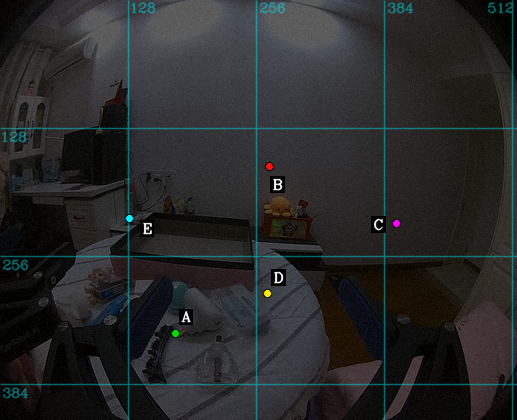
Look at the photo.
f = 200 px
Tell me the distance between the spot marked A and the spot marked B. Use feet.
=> About 4.5 feet.
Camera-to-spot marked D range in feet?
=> About 1.1 feet.
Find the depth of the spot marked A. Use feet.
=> About 0.7 feet.
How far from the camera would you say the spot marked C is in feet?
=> About 5.4 feet.
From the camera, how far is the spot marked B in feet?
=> About 4.7 feet.
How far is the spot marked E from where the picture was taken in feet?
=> About 4.2 feet.
